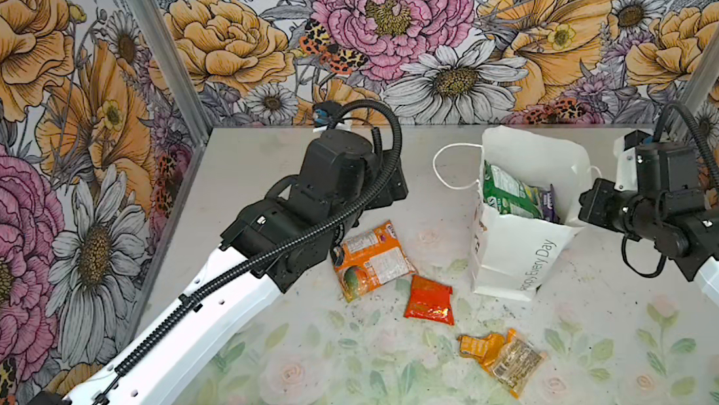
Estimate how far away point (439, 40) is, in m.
1.076
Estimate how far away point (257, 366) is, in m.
0.865
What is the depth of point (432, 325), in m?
0.913
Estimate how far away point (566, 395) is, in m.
0.838
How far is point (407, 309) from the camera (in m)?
0.927
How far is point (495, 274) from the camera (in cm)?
86.5
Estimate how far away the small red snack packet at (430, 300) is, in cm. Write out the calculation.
True size ≈ 9.2 cm
Opposite edges: (405, 296), (454, 303)
Apparent size = √((454 - 405)² + (303 - 296)²) = 49 px
Focal length ≈ 500 px
Distance = focal length · true size / apparent size = 500 · 9.2 / 49 = 93.9 cm
